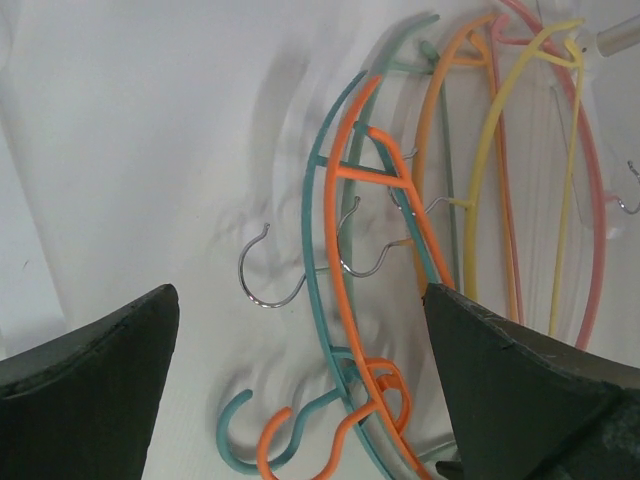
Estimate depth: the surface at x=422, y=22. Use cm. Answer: 36.8 cm
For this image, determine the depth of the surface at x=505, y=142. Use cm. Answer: 40.8 cm
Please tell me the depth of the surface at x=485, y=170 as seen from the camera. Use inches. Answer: 15.7 in
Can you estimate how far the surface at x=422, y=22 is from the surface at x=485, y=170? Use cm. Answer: 14.1 cm
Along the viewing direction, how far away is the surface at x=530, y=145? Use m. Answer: 0.428 m
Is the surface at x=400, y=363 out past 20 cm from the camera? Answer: yes
